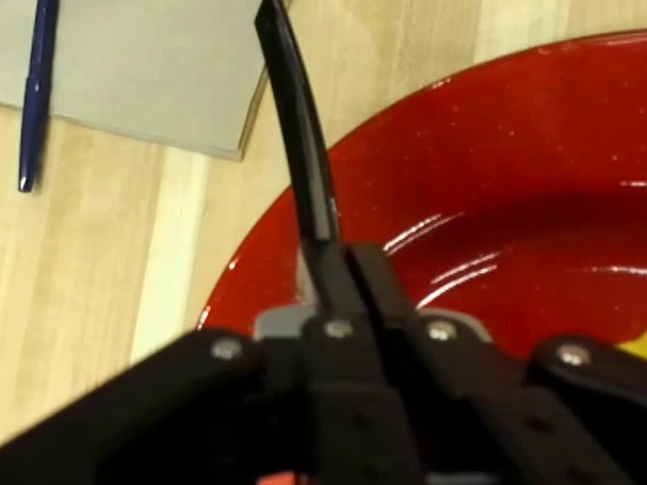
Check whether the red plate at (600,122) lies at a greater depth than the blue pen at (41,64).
No

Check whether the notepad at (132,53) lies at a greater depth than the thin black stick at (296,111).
Yes

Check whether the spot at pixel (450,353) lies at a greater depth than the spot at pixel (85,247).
No

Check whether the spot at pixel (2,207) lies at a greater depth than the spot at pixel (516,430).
Yes

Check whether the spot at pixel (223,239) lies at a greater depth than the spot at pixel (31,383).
No

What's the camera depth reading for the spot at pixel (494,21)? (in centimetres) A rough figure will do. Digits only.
24

